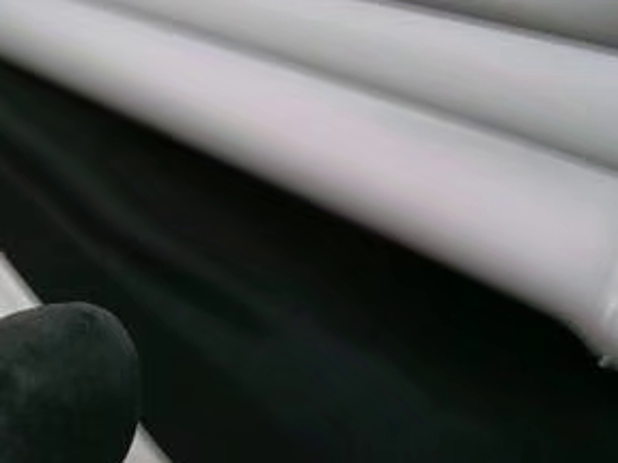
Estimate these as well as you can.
Of the point at <35, 121> and the loose legs at <332, 119>, the more distant from the viewpoint is the point at <35, 121>.
Of the point at <311, 352> and the point at <169, 235>, the more distant from the viewpoint is the point at <169, 235>.
Of the point at <82, 253> and the point at <332, 343>, the more distant from the viewpoint is the point at <82, 253>.
